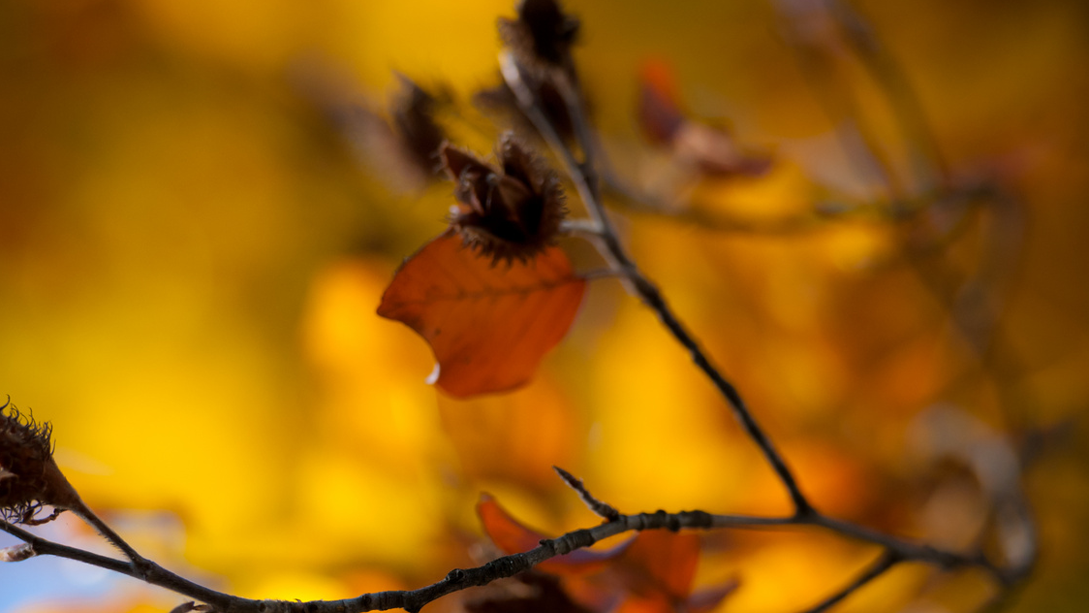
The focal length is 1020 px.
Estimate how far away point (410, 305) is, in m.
0.17
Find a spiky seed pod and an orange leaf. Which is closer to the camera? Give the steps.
Spiky seed pod: at (3, 465), depth ≈ 14.3 cm
Orange leaf: at (484, 311), depth ≈ 17.7 cm
Compare the depths: 14.3 < 17.7
Closer to the camera: spiky seed pod
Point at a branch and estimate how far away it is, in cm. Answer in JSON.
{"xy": [465, 574], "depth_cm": 13.5}
